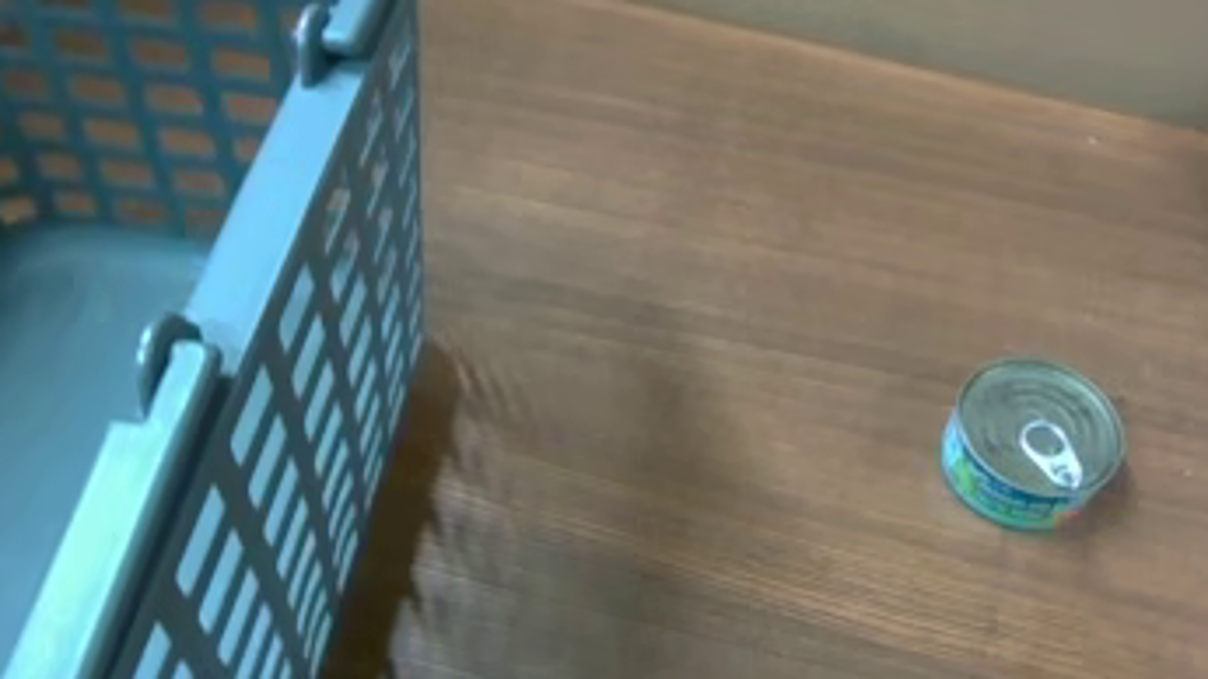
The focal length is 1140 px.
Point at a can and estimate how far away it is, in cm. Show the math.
Position in the image: (1034, 428)
Endpoints: (966, 503), (1087, 382)
Size in the image = √((1087 - 966)² + (503 - 382)²) = 171 px
True size ≈ 8.1 cm
Depth = focal length · true size / size in the image = 1140 · 8.1 / 171 = 54.0 cm
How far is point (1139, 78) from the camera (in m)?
0.68
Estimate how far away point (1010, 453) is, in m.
0.50
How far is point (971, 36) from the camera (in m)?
0.69
